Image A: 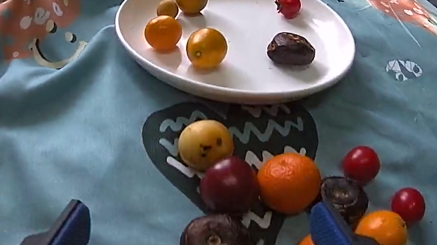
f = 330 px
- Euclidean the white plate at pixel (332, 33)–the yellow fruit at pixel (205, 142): 22.7 centimeters
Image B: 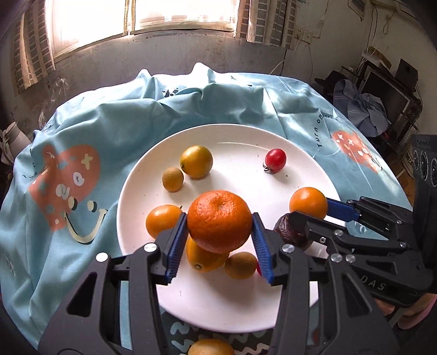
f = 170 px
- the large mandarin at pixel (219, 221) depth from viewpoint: 9.8 centimeters
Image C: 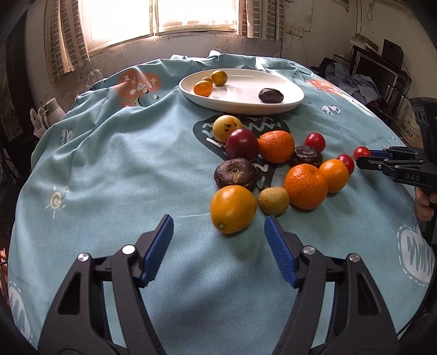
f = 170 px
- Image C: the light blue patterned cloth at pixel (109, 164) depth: 18.7 centimeters
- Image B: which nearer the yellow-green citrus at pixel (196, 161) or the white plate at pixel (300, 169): the yellow-green citrus
